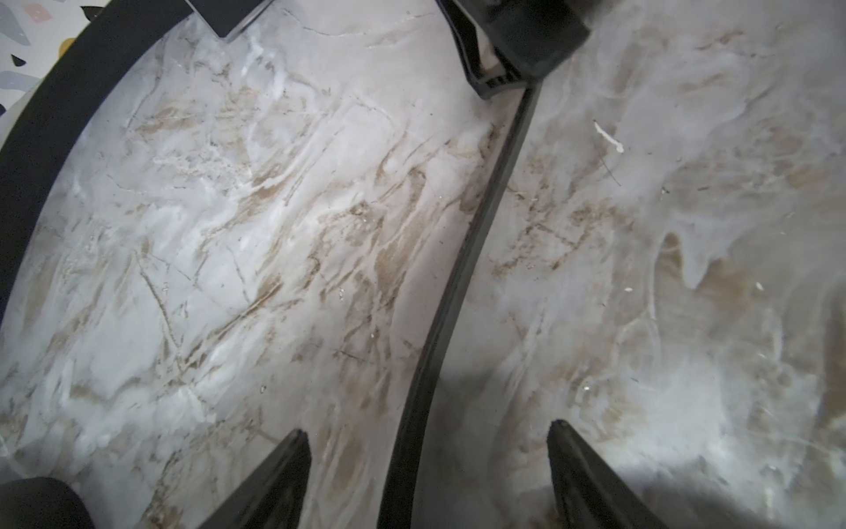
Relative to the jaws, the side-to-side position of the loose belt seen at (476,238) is 2.7 centimetres to the right.
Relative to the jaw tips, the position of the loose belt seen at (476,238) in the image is higher.
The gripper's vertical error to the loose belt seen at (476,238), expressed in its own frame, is 4.0 centimetres up.
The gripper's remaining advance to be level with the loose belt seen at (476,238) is 6.8 centimetres.
